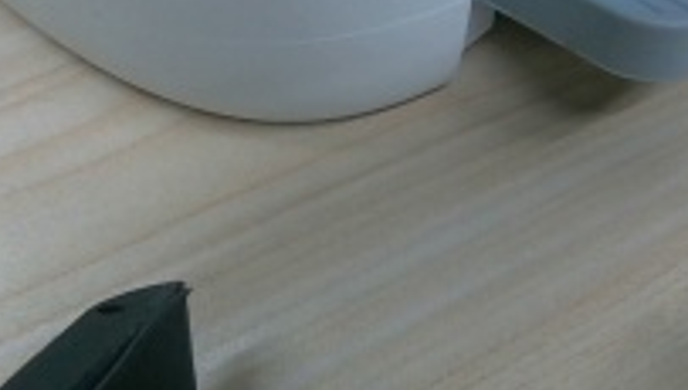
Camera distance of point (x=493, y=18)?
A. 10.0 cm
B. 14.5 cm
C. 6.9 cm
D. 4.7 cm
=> B. 14.5 cm
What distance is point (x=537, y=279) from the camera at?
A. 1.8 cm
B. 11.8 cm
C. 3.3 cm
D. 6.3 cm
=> B. 11.8 cm
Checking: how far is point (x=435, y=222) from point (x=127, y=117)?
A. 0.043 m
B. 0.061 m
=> B. 0.061 m
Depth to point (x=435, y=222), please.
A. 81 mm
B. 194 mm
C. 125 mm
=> C. 125 mm
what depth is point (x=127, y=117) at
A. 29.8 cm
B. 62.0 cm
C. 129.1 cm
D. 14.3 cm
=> D. 14.3 cm
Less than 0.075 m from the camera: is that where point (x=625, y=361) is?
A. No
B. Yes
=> A. No
